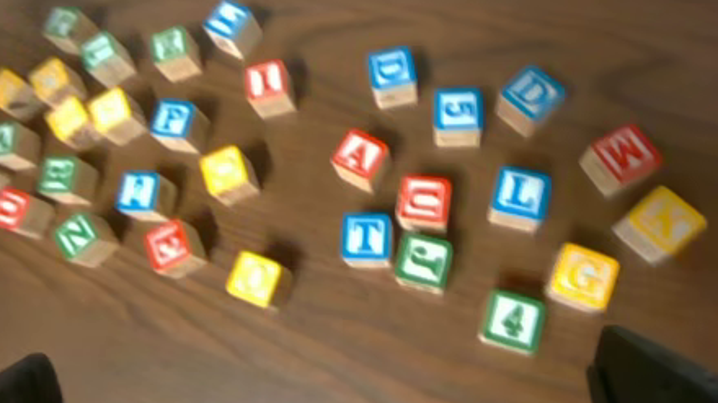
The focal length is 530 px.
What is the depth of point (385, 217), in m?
0.345
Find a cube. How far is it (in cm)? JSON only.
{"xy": [580, 287], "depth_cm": 30.7}
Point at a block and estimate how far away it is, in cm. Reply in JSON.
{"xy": [663, 222], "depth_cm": 30.6}
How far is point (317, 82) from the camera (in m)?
0.424
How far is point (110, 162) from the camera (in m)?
0.447
